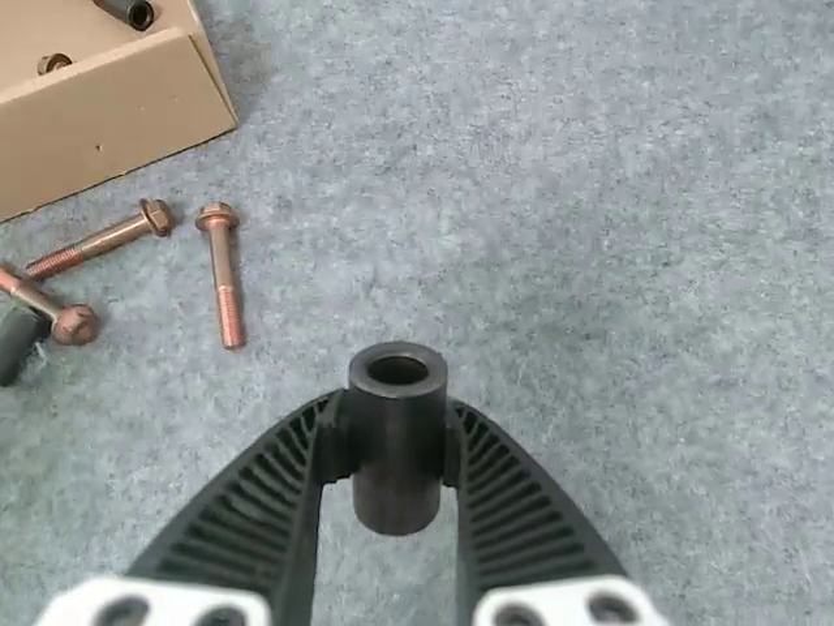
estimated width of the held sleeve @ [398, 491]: 2 cm
